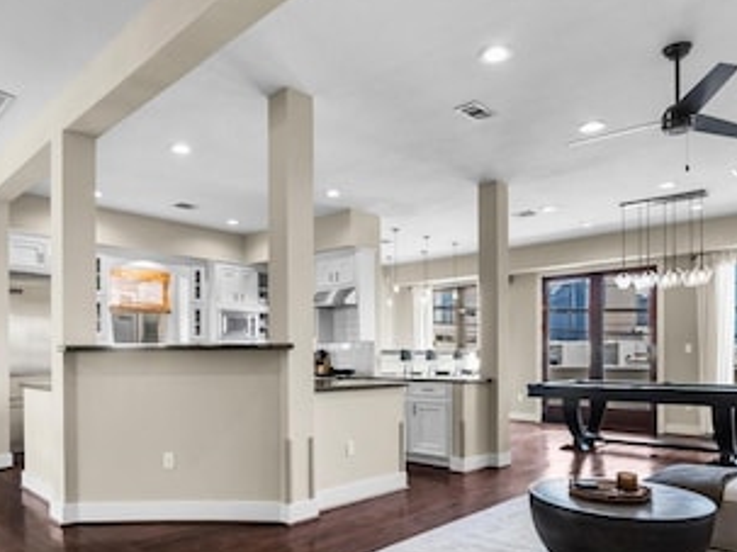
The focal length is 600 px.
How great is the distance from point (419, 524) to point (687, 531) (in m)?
1.72

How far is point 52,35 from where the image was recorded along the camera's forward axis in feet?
11.6

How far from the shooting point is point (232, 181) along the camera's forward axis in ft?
20.0

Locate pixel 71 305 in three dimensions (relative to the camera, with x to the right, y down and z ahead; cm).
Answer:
(-207, 23, 413)

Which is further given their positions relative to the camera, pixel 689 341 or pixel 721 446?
pixel 689 341

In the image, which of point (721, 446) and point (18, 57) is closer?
point (18, 57)

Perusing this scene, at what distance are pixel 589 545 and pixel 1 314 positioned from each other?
5.67m

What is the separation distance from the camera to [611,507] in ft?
9.25

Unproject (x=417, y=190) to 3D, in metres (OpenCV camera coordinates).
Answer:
(0.51, -0.85, 6.59)

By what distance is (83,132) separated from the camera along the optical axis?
14.0ft

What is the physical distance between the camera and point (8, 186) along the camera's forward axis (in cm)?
546

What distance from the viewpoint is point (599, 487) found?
2980mm

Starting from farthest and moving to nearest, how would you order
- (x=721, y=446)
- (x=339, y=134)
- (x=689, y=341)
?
1. (x=689, y=341)
2. (x=721, y=446)
3. (x=339, y=134)

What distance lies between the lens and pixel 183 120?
4599 mm

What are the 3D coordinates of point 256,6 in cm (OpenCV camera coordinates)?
(-50, -116, 280)

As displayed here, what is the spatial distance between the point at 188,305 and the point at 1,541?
4607mm

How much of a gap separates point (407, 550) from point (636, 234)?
6717mm

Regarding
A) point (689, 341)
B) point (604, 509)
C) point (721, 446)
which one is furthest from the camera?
point (689, 341)

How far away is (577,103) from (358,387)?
8.43 feet

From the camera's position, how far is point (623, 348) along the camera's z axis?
9.10 meters

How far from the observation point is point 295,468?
152 inches

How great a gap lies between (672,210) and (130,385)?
22.1ft

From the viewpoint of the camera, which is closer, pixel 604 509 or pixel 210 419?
pixel 604 509
